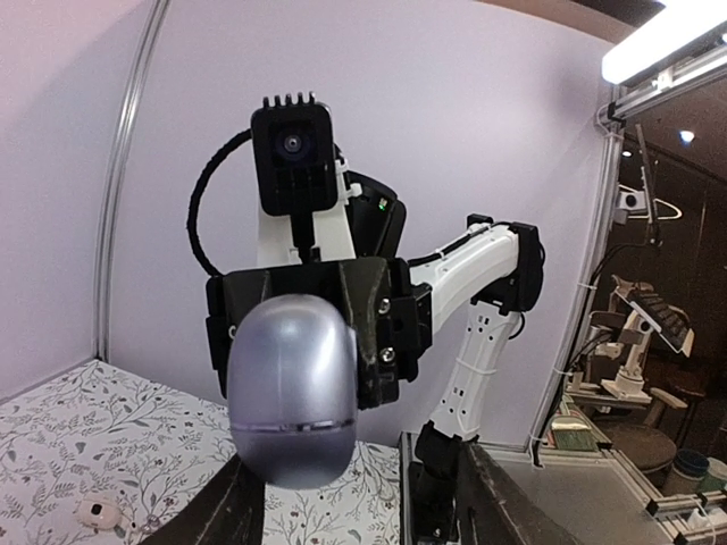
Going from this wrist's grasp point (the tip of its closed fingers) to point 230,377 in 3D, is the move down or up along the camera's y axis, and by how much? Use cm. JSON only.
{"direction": "up", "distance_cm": 2.9}

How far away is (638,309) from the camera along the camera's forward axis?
576 mm

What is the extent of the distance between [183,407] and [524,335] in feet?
2.245

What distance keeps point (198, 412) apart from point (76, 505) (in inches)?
13.06

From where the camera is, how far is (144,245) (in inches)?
30.05

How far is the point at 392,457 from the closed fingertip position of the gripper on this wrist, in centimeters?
64.9

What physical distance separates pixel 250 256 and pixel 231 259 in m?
0.043

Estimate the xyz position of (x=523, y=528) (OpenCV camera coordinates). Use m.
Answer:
(0.029, 0.047, 0.055)

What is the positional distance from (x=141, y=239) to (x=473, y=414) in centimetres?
74.2

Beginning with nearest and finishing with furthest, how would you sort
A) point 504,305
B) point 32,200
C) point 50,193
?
point 504,305 → point 32,200 → point 50,193

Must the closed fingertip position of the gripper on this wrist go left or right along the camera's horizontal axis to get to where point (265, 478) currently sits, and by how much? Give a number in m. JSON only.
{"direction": "left", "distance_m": 0.020}

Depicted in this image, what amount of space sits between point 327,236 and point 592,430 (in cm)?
101.3

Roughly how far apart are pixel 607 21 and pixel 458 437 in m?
2.482

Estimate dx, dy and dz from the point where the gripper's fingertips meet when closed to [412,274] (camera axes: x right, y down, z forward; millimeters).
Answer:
(48, -45, 261)

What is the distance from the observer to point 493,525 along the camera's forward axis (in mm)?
64

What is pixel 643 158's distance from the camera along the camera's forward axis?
1.734 ft

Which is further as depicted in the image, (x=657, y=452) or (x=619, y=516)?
(x=657, y=452)

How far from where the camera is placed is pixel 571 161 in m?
0.661

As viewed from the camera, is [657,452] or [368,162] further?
[657,452]

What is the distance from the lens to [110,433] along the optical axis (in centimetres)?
51.6

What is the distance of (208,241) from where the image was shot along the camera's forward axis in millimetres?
747

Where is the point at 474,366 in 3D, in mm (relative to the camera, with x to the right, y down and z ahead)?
(154, 133, 495)

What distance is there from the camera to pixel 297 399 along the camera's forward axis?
0.224 ft

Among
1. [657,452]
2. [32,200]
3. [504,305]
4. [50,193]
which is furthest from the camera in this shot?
[657,452]

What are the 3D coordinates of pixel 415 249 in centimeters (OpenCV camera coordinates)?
(10.2, -3.3, 71.2)

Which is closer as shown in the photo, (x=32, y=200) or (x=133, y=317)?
(x=32, y=200)

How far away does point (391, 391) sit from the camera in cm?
15.9
